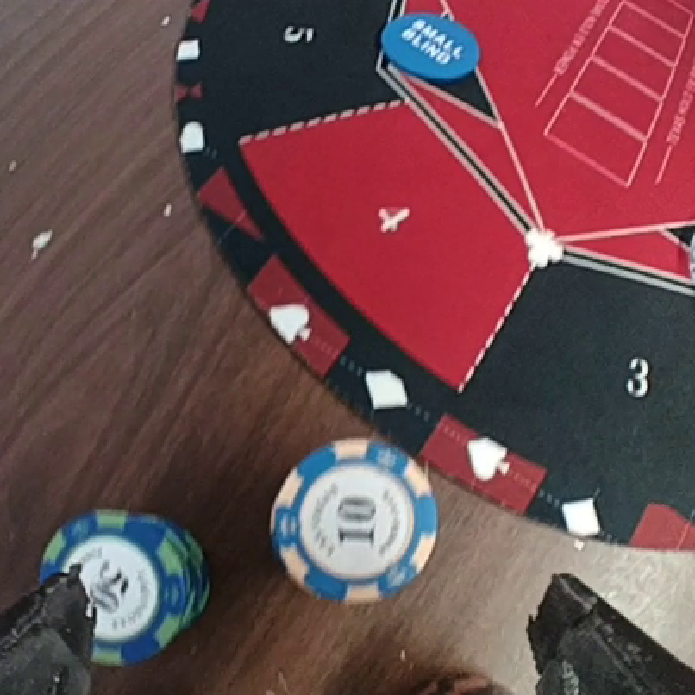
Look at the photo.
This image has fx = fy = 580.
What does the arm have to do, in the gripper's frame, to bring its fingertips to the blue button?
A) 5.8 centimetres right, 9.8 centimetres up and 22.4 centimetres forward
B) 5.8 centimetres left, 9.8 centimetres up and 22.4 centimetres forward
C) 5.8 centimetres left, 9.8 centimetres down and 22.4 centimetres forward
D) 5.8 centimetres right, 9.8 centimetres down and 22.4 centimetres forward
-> A
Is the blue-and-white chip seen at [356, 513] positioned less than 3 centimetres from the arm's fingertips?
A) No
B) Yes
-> A
